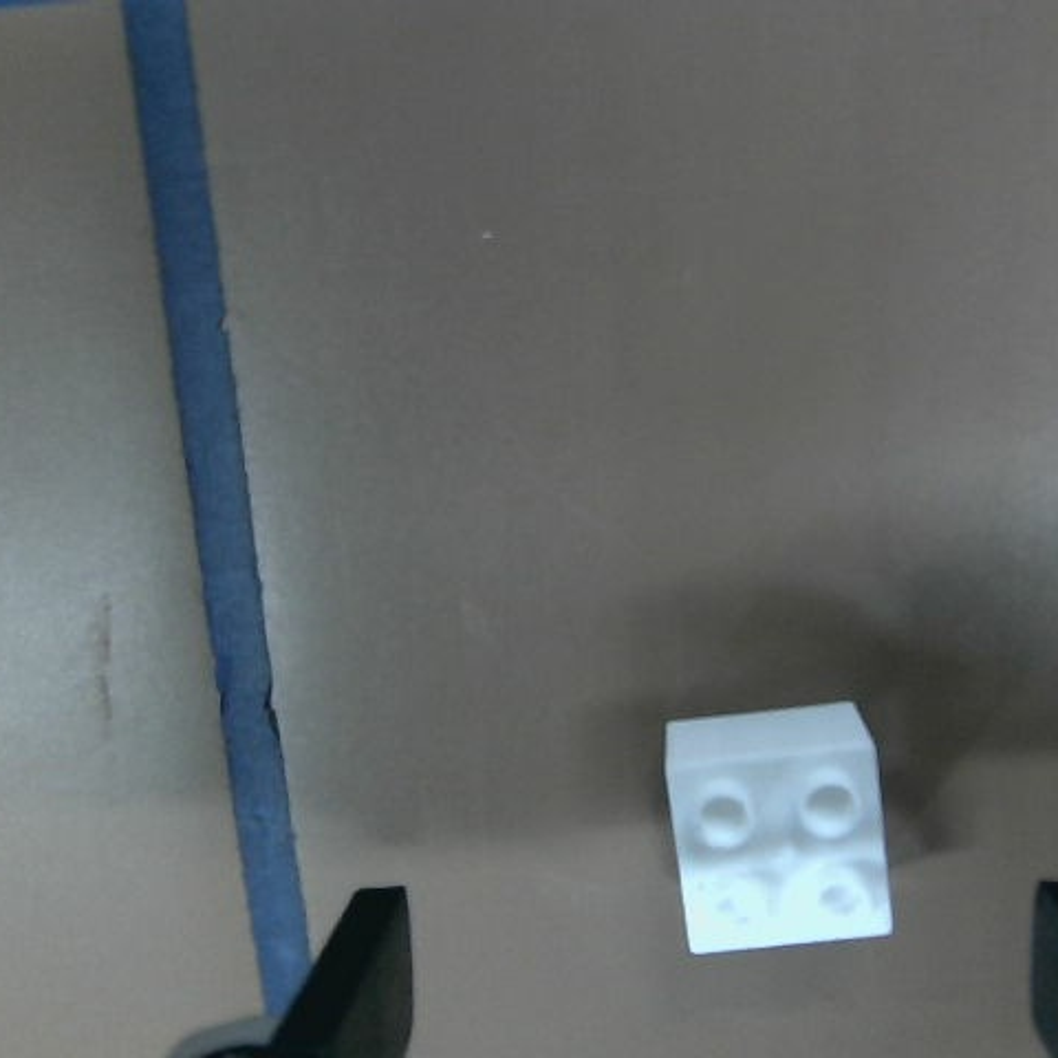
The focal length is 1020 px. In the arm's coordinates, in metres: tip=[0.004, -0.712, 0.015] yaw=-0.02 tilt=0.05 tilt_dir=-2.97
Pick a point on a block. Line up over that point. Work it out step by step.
Block: pixel (776, 792)
Going straight down, the gripper lands at: (726, 899)
Offset right in the image ≈ 0.008 m
Offset up in the image ≈ 0.017 m
Image right, in the arm's axes = (cos(yaw), sin(yaw)) = (cos(-0.02), sin(-0.02)) = (1.000, -0.020)
Image up, in the arm's axes = (-sin(yaw), cos(yaw)) = (0.020, 1.000)
Move = offset right * image right + offset up * image up = 0.008 * (1.000, -0.020) + 0.017 * (0.020, 1.000) = (0.008, 0.017) m
Target = tip + move = (0.004, -0.712) + (0.008, 0.017) = (0.012, -0.695) m
Distance to move = sqrt(0.008^2 + 0.017^2) = 0.019 m
Lined up to begin with (within 0.02 m)? 0.019 < 0.02, so yes
